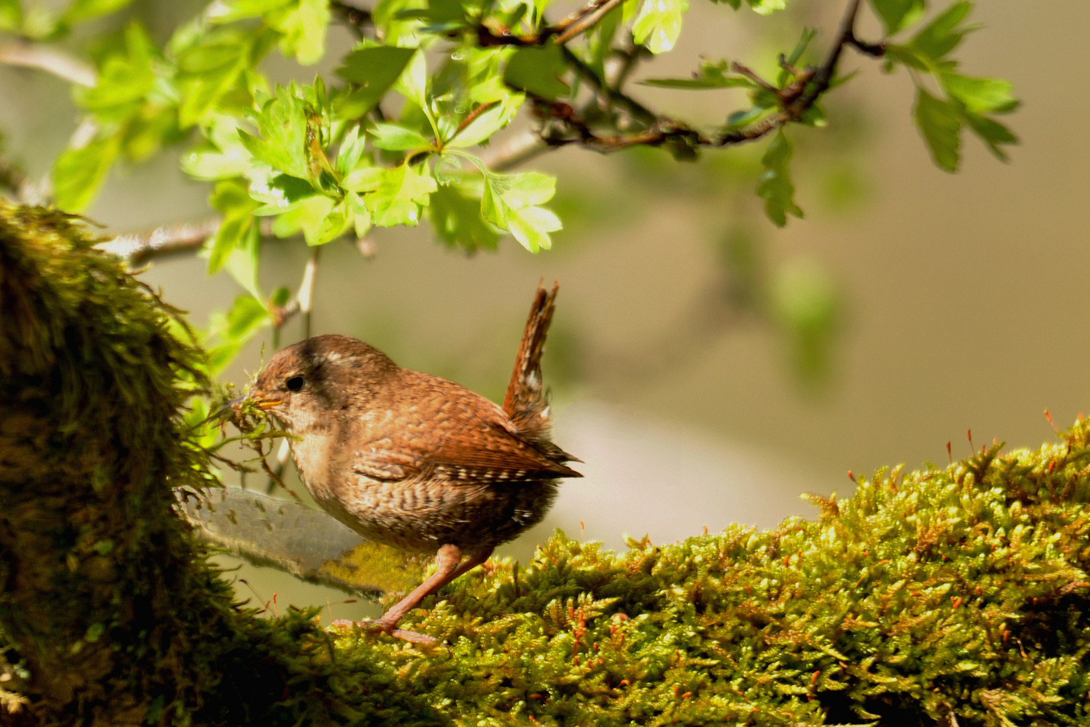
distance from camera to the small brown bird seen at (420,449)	9 inches
